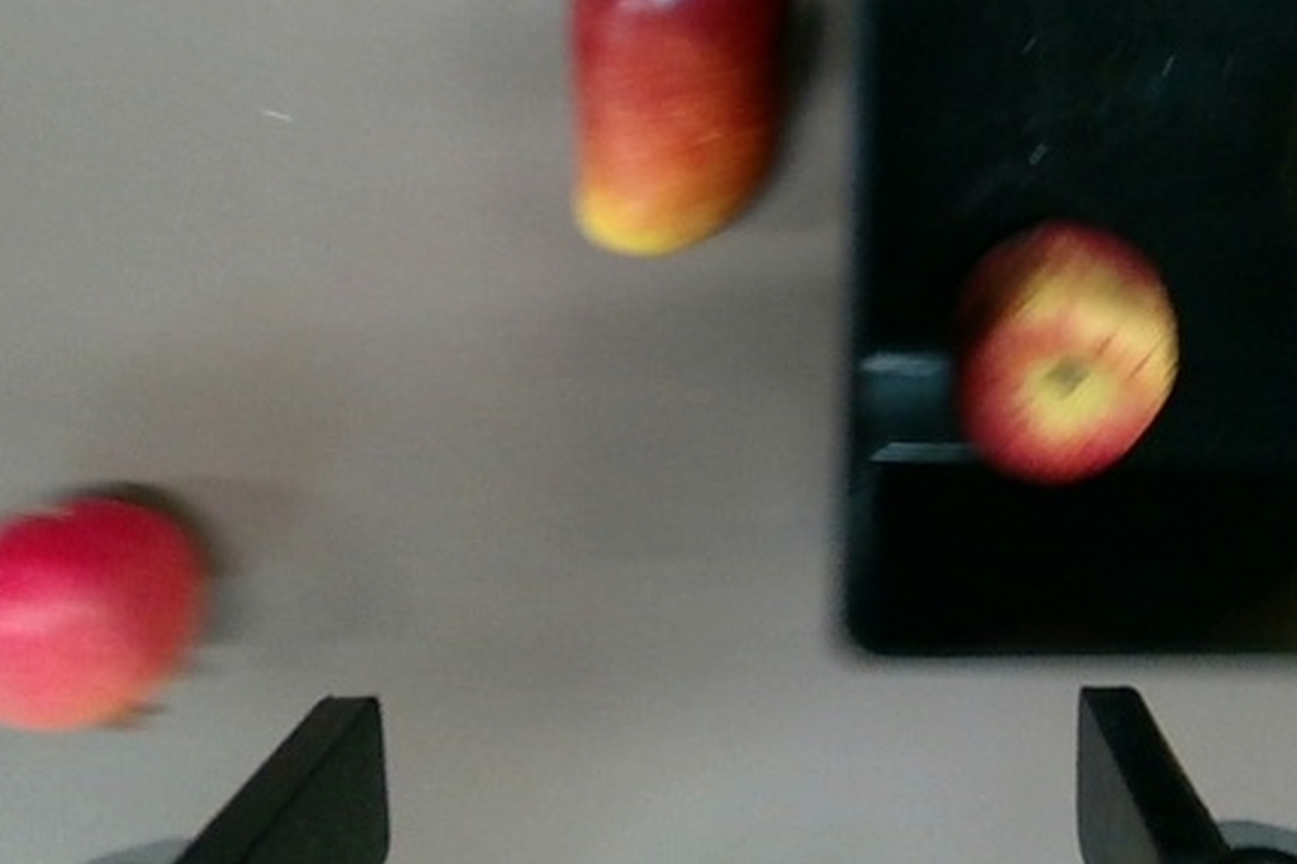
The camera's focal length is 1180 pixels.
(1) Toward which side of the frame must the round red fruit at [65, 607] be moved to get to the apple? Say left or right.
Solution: right
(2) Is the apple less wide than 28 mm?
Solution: no
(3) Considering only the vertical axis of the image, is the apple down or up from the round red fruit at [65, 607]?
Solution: up
